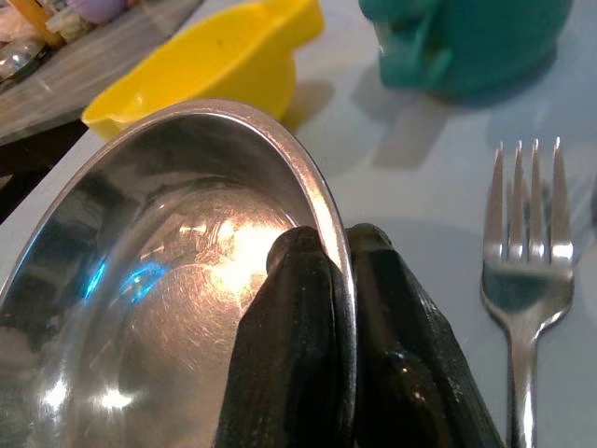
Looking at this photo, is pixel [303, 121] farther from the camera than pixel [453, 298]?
Yep.
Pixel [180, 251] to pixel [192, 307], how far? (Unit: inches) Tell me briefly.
distance from pixel [180, 251] to pixel [192, 307] is roughly 0.9 inches
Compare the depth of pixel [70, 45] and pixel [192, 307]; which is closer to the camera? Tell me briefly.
Depth-wise, of pixel [70, 45] and pixel [192, 307], the nearer is pixel [192, 307].
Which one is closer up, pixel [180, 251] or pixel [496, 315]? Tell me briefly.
For pixel [180, 251] versus pixel [496, 315], closer to the camera is pixel [496, 315].
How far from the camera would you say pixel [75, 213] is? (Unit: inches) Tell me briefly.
The distance from the camera to pixel [75, 213] is 6.2 inches.
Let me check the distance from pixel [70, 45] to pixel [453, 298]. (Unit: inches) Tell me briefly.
Straight-line distance, pixel [70, 45] to pixel [453, 298]: 35.2 inches.
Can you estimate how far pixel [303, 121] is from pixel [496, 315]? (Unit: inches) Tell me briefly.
The real-world distance between pixel [496, 315] and pixel [303, 121] is approximately 5.6 inches.
